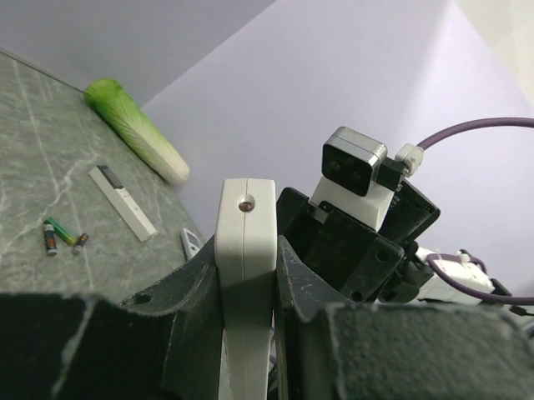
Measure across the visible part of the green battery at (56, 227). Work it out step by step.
Physical size ≈ 4.5 cm
Edges: (46, 218), (74, 244)
Size in the image = √((74 - 46)² + (244 - 218)²) = 38 px
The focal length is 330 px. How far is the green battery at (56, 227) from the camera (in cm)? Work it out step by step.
Distance from the camera = focal length × physical size / size in the image = 330 × 4.5 / 38 = 39.1 cm
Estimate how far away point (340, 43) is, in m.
0.851
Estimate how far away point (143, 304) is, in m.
0.071
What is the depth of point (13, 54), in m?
0.593
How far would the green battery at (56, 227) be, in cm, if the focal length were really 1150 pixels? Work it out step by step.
Distance from the camera = focal length × physical size / size in the image = 1150 × 4.5 / 38 = 136.2 cm
